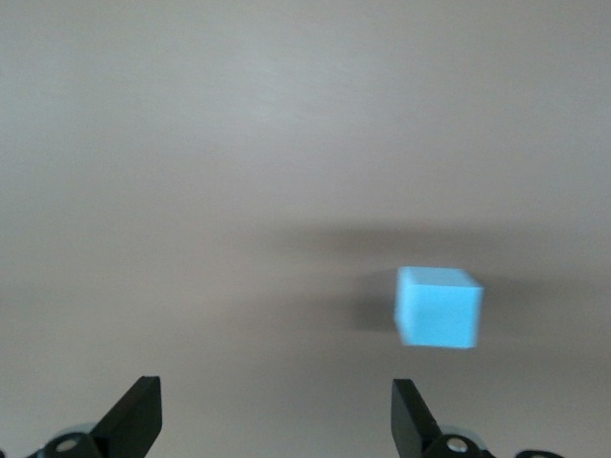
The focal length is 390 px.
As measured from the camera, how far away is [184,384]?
1.490 ft

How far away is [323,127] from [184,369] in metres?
0.31

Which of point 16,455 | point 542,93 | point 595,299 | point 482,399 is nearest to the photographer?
point 542,93

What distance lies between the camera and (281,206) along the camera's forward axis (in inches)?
15.89

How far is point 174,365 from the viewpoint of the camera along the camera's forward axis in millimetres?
450

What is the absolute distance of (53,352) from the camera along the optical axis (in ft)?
1.51

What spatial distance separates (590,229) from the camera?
0.39 metres

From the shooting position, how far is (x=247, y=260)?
0.42 m

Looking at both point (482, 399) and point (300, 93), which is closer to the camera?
point (300, 93)

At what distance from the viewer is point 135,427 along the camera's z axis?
125mm

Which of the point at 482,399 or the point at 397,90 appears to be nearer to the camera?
the point at 397,90

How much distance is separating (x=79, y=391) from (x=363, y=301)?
36.2cm

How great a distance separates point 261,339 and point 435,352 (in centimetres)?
19.1

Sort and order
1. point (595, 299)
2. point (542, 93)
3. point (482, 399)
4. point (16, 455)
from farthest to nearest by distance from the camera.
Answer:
point (16, 455) > point (482, 399) > point (595, 299) > point (542, 93)

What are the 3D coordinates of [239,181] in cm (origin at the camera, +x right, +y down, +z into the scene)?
(-6.8, -4.8, 40.2)

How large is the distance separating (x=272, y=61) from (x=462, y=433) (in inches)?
17.73

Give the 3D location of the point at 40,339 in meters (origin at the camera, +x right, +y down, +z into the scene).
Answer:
(-0.315, 0.131, 0.457)

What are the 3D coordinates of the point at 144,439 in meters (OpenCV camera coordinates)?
(-0.056, 0.073, 0.133)

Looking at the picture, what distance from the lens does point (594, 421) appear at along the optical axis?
0.42m

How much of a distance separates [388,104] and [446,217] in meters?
0.12

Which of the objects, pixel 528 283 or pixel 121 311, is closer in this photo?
pixel 528 283

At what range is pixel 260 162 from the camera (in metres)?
0.40

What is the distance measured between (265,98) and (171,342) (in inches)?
11.34
